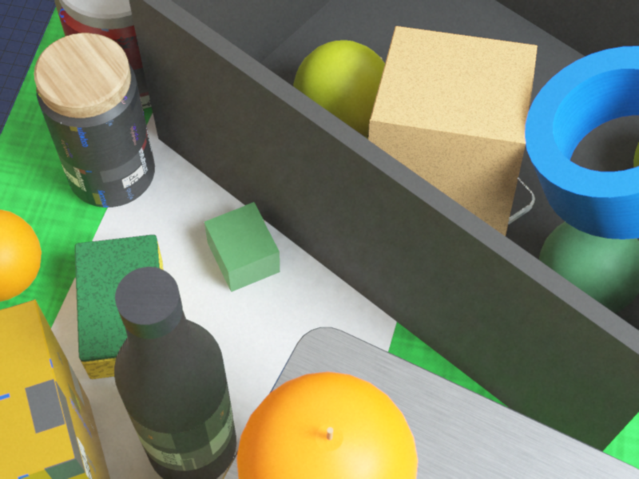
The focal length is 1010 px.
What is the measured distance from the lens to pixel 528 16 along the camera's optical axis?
84.8cm

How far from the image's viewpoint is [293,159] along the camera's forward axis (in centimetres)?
65.0

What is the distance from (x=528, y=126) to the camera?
626 mm

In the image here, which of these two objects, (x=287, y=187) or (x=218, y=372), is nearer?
(x=218, y=372)

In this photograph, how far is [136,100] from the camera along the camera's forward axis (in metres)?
0.685

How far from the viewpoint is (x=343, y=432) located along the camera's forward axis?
43.7cm

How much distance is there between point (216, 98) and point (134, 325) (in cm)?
23.7

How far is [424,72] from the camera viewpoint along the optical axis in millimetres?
664

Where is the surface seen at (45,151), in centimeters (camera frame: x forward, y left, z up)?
(78.4, 21.3, 6.8)

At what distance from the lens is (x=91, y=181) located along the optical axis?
2.369 feet

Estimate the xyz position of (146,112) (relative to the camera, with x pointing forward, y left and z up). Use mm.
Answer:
(803, 137, 101)

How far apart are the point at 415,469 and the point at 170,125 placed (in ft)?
1.253

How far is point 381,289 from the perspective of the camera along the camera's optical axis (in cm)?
69.9

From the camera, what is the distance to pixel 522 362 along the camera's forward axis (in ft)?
2.063

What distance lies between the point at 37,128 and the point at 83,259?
0.153m

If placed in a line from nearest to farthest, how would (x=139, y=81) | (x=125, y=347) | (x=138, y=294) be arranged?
(x=138, y=294) < (x=125, y=347) < (x=139, y=81)

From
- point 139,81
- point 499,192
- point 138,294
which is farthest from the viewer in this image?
point 139,81

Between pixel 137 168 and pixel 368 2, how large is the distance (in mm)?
262

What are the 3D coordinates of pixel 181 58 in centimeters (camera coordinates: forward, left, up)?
(65.9, 9.0, 11.8)

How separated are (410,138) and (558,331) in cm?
15.4

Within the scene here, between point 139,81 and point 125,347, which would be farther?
point 139,81

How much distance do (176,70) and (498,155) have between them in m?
0.220
